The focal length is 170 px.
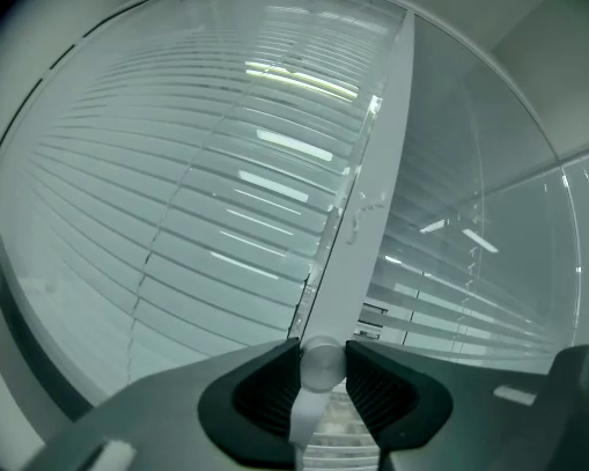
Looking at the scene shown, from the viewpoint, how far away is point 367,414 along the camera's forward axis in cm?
6.7

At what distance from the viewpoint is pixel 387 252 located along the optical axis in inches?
6.67

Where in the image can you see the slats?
[182,206]

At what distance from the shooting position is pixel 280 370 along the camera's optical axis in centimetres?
8.4

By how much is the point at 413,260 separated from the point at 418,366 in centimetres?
14.6

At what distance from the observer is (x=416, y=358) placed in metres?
0.06

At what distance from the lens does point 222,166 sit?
0.17 metres

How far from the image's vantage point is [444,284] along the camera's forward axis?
16.5 cm

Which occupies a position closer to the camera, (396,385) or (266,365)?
(396,385)

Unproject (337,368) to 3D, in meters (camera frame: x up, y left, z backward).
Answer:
(-0.090, -0.027, -0.096)

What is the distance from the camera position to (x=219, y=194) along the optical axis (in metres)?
0.16

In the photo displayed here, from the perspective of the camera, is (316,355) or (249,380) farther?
(316,355)

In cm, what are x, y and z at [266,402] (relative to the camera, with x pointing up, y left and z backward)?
(-8.4, 1.8, -6.8)

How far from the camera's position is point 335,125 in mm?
189

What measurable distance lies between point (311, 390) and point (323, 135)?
0.795 ft

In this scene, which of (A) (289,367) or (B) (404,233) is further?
(B) (404,233)

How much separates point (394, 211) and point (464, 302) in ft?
0.54

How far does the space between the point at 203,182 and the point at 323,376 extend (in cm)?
19.7
